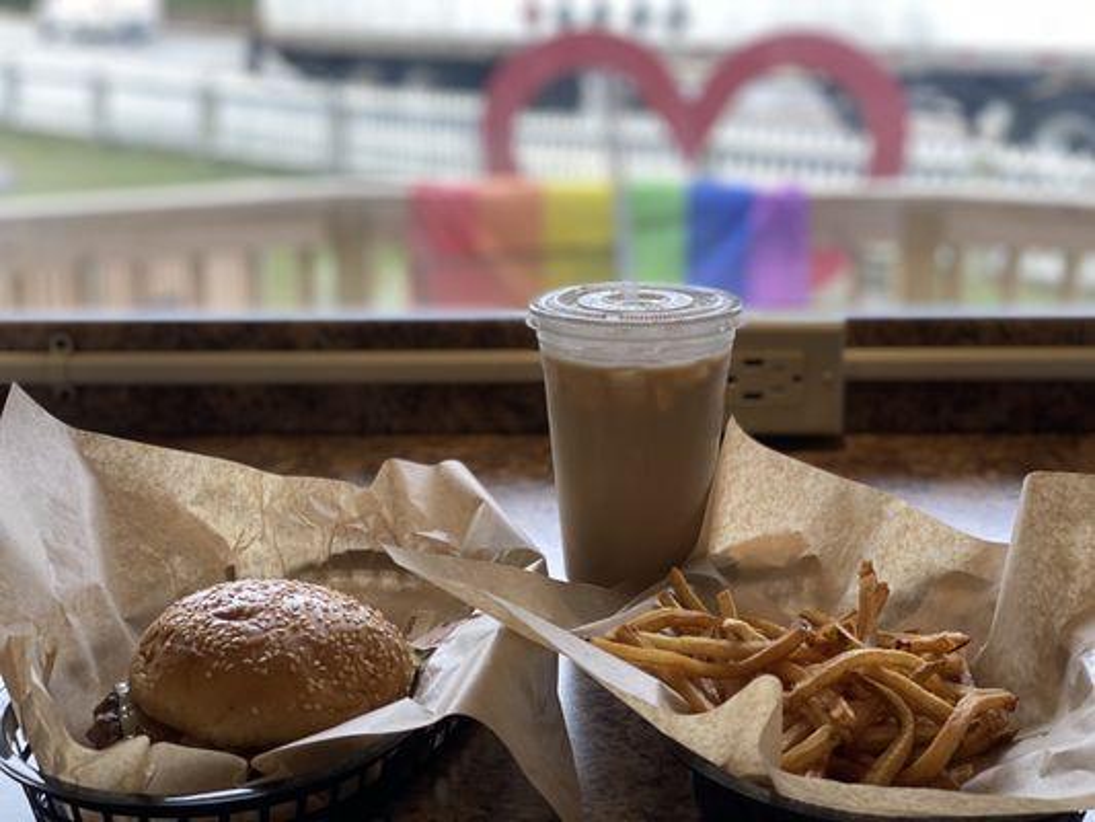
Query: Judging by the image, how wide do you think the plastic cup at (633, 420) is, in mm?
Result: 80 mm
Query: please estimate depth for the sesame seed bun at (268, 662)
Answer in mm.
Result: 846 mm
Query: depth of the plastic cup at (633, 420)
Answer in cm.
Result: 97.5 cm
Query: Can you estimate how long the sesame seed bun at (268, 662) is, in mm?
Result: 112 mm
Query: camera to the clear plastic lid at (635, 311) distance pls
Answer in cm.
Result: 96.7 cm
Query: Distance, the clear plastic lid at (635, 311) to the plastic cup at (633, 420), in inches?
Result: 2.0 in
